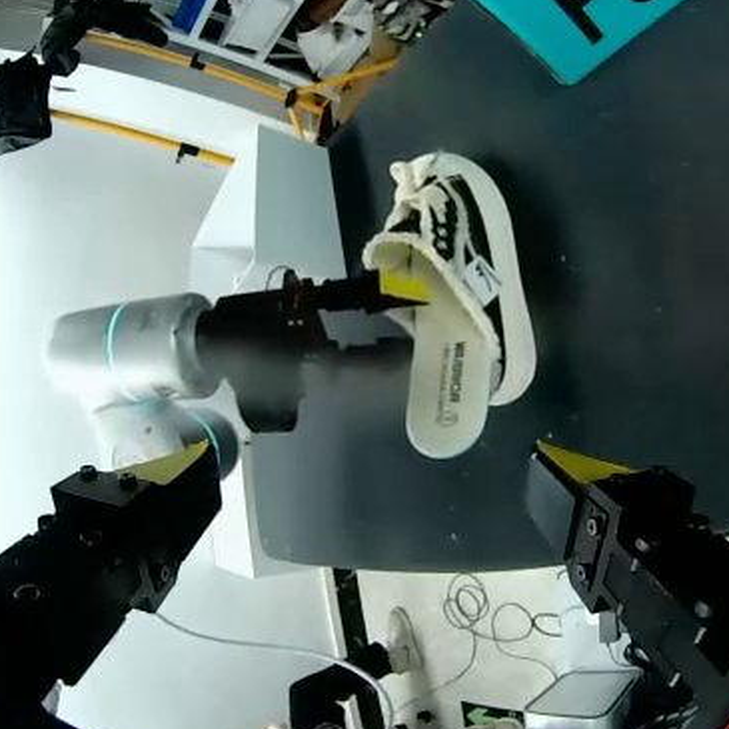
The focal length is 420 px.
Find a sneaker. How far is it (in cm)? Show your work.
Location: (446, 234)
Edge pixels: (394, 317), (520, 285)
Span in pixels = √((520 − 394)² + (317 − 285)²) = 130 px
Actual span ≈ 10.9 cm
Distance = focal length × actual span / span in pixels = 420 × 10.9 / 130 = 35.2 cm
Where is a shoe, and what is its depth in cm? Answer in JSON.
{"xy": [402, 644], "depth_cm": 128.3}
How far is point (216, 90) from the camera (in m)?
2.02
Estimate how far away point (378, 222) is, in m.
0.55
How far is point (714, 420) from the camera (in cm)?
20.2
